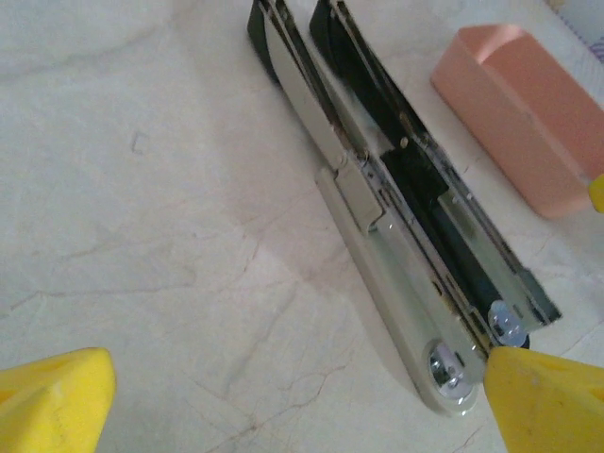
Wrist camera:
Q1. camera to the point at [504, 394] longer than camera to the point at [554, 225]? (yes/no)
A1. No

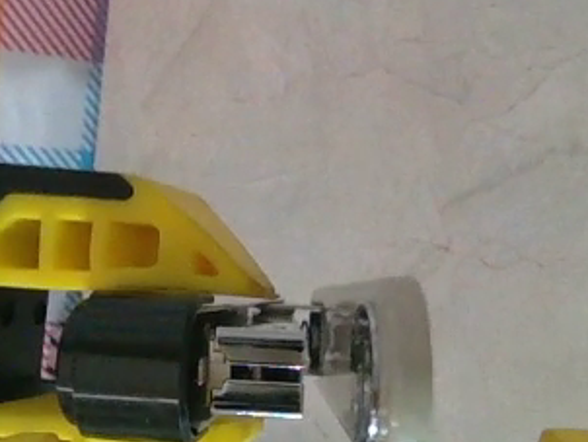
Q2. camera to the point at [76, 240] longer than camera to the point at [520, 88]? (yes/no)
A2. No

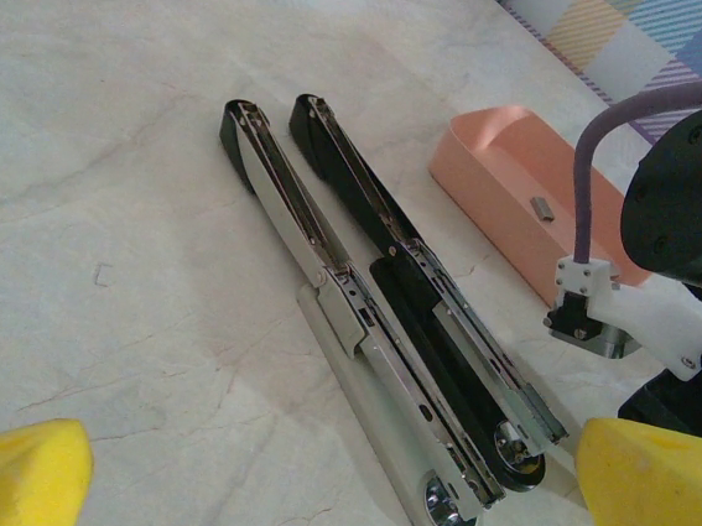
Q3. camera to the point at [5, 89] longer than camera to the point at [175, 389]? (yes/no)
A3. Yes

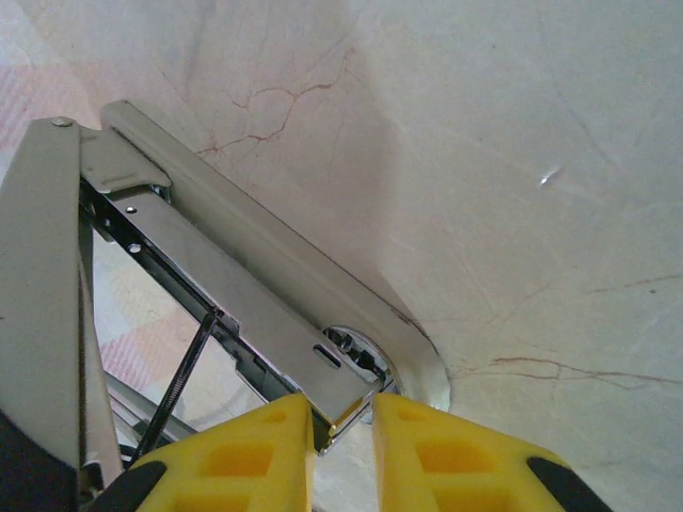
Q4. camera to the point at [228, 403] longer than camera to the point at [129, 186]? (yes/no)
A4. Yes

